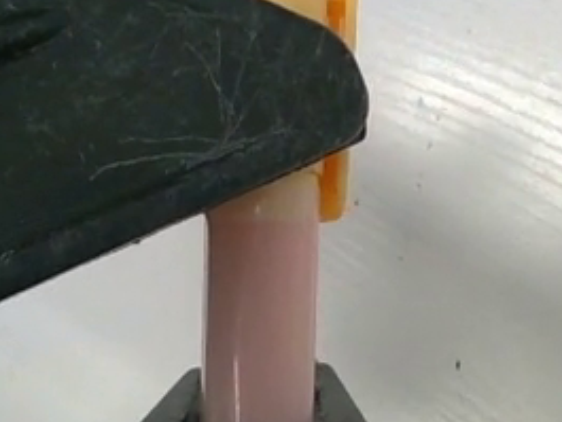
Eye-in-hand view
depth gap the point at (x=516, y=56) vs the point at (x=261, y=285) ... 143 millimeters
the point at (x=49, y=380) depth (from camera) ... 320 millimeters
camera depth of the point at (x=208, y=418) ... 102 millimeters
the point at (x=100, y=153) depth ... 86 millimeters
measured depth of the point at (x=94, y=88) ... 87 millimeters
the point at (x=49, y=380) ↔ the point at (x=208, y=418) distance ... 236 millimeters
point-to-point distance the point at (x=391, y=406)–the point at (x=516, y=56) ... 108 millimeters
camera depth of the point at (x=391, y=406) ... 248 millimeters
